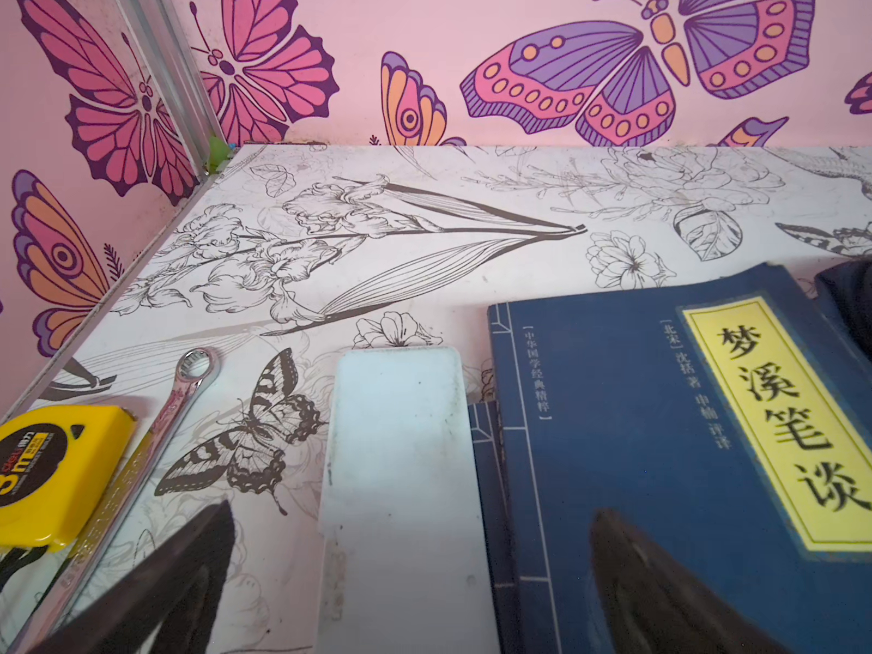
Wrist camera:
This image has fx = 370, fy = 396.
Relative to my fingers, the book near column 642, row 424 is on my right.
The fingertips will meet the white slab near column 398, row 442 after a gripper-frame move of 3 mm to the left, 25 mm down and 56 mm forward.
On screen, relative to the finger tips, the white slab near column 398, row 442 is higher.
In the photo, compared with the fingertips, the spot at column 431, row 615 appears lower.
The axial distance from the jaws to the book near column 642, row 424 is 51 mm.
